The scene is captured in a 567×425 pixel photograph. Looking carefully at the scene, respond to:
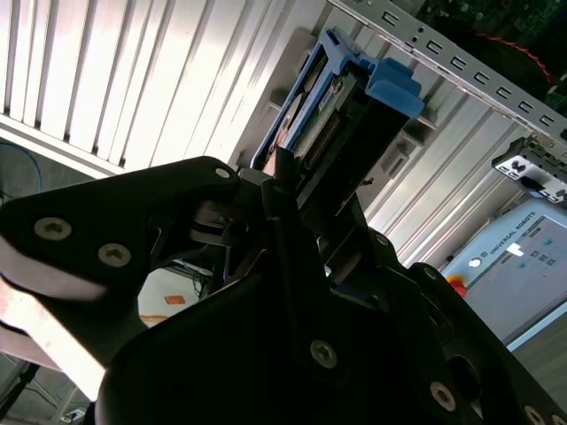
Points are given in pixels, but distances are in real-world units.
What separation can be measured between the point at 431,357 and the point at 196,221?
0.072 m

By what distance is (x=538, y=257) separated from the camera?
51.4cm

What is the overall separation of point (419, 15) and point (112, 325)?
1.361ft

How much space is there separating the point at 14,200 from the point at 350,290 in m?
0.093

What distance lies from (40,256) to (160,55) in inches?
16.34

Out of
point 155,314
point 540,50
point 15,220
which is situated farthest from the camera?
point 155,314

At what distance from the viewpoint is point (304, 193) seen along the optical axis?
0.133 m

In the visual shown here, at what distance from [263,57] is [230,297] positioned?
39.1 cm

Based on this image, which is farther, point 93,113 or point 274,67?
point 93,113

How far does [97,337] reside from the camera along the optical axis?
0.215 feet

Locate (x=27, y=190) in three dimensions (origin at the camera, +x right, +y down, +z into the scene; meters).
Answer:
(-1.111, -0.087, 1.515)

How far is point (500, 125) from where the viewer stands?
1.444 ft

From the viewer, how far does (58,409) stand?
220.6 centimetres

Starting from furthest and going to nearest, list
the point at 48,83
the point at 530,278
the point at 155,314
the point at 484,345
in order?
1. the point at 155,314
2. the point at 530,278
3. the point at 48,83
4. the point at 484,345

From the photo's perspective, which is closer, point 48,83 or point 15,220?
point 15,220

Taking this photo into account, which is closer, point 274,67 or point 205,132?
point 274,67

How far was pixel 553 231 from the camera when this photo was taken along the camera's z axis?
48.7 cm

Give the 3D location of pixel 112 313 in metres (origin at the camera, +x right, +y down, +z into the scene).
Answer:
(-0.034, 0.021, 0.070)

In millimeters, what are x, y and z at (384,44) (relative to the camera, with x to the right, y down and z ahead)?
(117, -189, 397)

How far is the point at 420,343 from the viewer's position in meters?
0.079

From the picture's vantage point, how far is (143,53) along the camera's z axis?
0.416 meters

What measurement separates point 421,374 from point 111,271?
0.214 feet

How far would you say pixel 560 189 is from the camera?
344 millimetres
